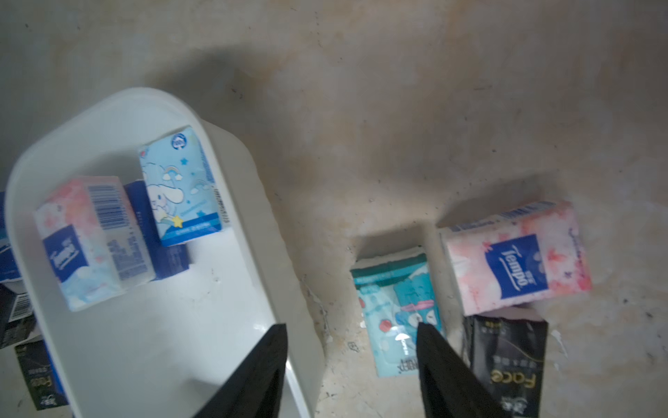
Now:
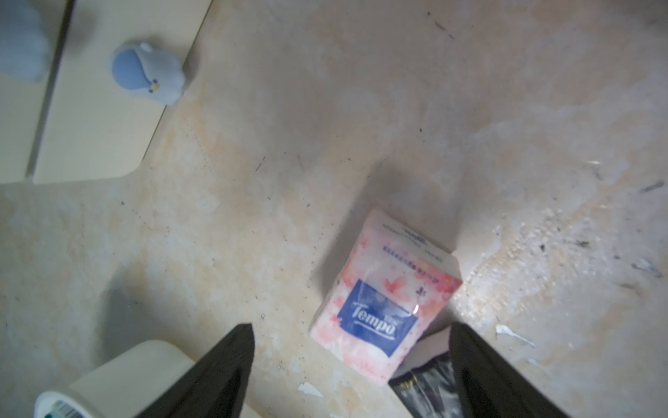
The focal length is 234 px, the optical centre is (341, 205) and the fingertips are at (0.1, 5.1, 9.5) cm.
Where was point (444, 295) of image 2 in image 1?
[576, 288]
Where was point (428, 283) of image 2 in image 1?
[576, 273]
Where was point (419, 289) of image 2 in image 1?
[568, 272]
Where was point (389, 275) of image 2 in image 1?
[558, 248]
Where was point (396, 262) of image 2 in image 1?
[570, 244]
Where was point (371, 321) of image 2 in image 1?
[513, 266]
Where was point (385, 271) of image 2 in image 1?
[558, 243]
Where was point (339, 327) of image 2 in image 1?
[483, 253]
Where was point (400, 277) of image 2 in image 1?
[564, 255]
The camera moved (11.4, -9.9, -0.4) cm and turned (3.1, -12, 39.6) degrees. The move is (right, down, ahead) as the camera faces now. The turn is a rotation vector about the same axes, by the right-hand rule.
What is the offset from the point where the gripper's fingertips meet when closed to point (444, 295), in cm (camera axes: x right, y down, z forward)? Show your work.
Match in image 1: (576, 288)
Lens distortion: small
Corrected for the turn = (576, 288) rotated by (-3.1, 12, -39.6) degrees = (706, 86)
Shift in x = 706 - 444 = 262 px
Pixels from centre = 706 - 341 = 365 px
Depth = (focal length * move right - pixels from centre * move ahead) / shift = (234 * 11.4 - 365 * (-0.4)) / 262 = (2667.6 - (-146)) / 262 = 2813.6 / 262 = 10.7 cm
Right of the camera ~ 4.8 cm
Down from the camera ~ 3.9 cm
Offset = (right, down, depth) - fingertips = (4.8, 3.9, 10.7) - (0.1, 5.1, 9.5) = (4.7, -1.2, 1.2) cm
If I closed now, would that point be between the fingertips? no
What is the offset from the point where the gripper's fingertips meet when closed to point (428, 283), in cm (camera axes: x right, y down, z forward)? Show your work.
Match in image 1: (576, 273)
Lens distortion: small
Corrected for the turn = (576, 273) rotated by (-3.1, 12, -39.6) degrees = (690, 72)
Shift in x = 690 - 428 = 262 px
Pixels from centre = 690 - 341 = 349 px
Depth = (focal length * move right - pixels from centre * move ahead) / shift = (234 * 11.4 - 349 * (-0.4)) / 262 = (2667.6 - (-139.6)) / 262 = 2807.2 / 262 = 10.7 cm
Right of the camera ~ 4.0 cm
Down from the camera ~ 3.3 cm
Offset = (right, down, depth) - fingertips = (4.0, 3.3, 10.7) - (0.1, 5.1, 9.5) = (3.9, -1.8, 1.2) cm
If I closed now, would that point be between the fingertips? no
